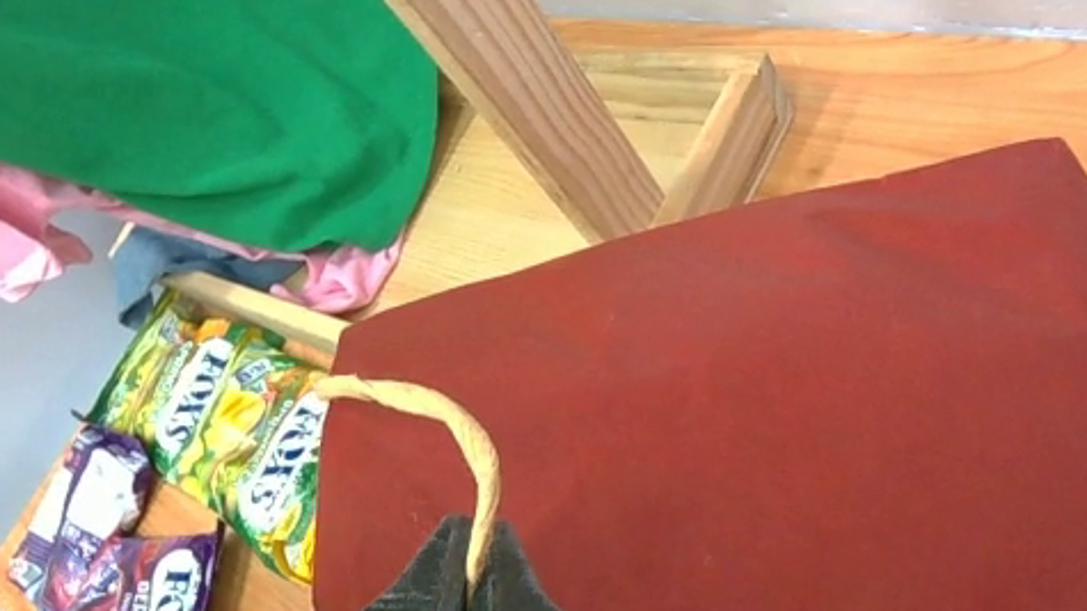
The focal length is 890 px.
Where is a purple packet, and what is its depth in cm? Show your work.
Pixel: (106, 465)
Edges: (73, 602), (119, 432)
Span in pixels = sqrt((119 - 73)^2 + (602 - 432)^2) = 176 px
True span ≈ 13.6 cm
Depth = focal length * true span / span in pixels = 890 * 13.6 / 176 = 68.8 cm
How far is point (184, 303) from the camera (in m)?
0.76
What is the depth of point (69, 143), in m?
0.58
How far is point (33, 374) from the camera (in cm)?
83.0
